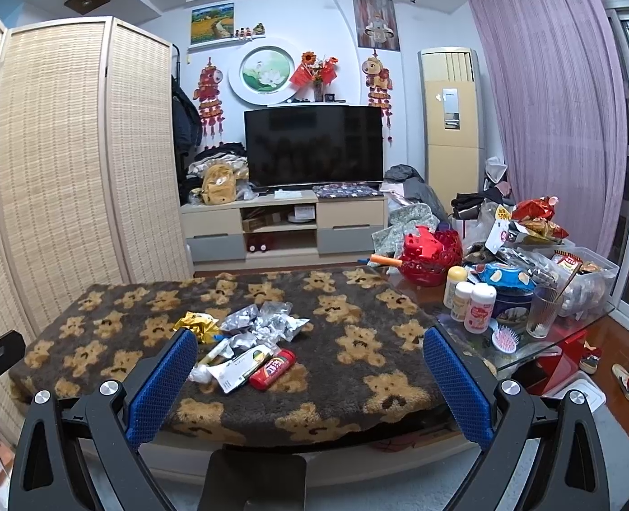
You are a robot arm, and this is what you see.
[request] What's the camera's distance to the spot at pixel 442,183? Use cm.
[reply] 196.8
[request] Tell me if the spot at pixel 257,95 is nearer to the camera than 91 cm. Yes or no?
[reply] no
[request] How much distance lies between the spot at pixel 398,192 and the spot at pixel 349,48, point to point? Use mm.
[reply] 1357
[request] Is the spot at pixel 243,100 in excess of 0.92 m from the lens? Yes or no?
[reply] yes
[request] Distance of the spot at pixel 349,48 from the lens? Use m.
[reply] 1.910
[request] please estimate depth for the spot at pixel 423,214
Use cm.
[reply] 188.6
